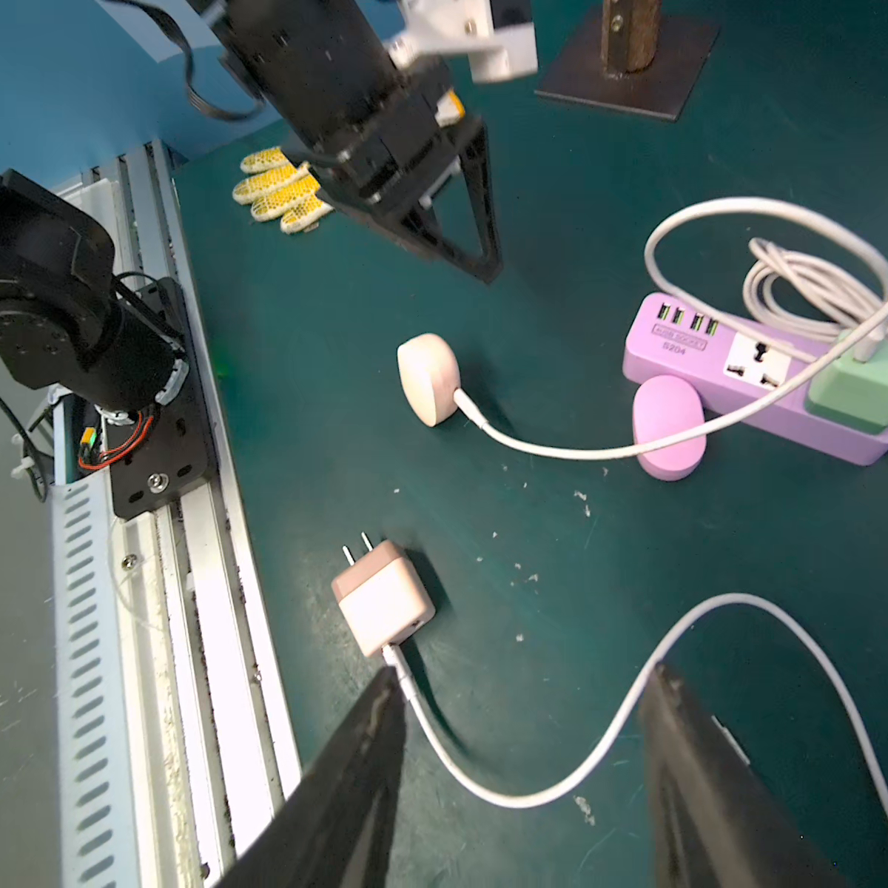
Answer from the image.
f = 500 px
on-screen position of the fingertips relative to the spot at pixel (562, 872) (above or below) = Above
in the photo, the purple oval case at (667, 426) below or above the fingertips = Above
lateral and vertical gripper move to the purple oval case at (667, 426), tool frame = 9.1 cm to the right, 5.3 cm down
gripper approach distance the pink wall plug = 14.0 cm
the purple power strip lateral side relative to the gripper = Right
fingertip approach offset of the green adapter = 16.9 cm
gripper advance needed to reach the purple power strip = 21.9 cm
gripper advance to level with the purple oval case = 20.6 cm
